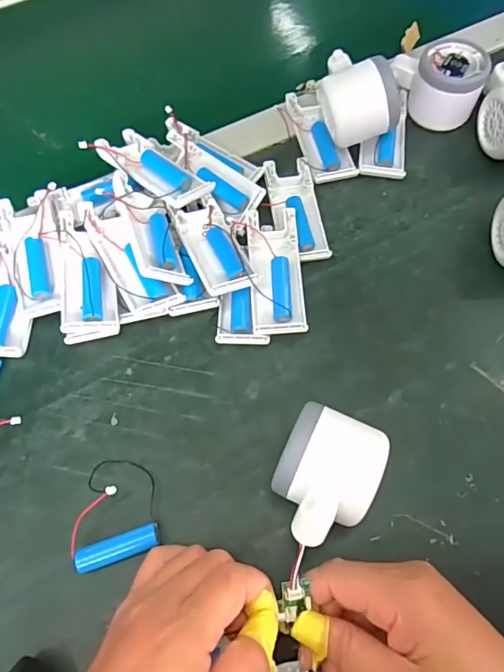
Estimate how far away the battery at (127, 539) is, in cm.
29.8
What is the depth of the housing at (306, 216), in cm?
39.9
